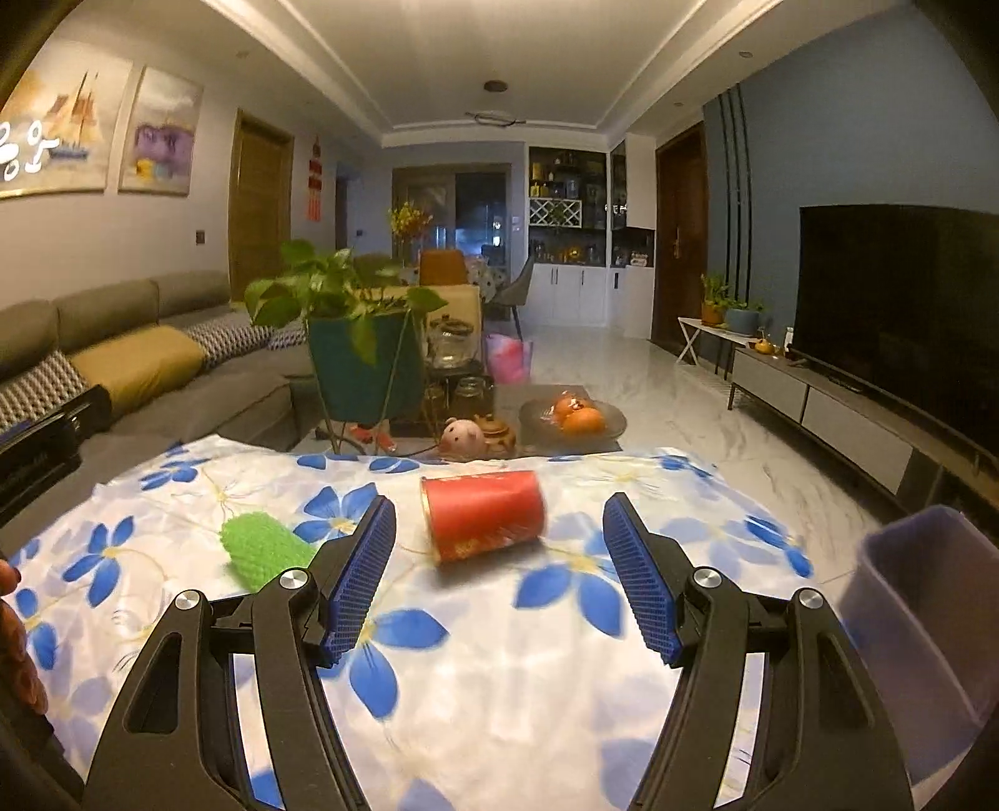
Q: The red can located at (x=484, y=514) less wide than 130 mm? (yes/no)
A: Yes
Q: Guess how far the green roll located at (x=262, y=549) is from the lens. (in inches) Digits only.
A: 8.4
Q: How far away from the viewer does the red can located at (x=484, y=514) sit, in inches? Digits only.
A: 9.8
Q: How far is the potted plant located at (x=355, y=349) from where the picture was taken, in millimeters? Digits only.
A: 409
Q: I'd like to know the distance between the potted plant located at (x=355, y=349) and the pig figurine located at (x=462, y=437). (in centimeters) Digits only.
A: 26.3
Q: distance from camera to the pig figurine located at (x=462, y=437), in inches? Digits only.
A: 24.6
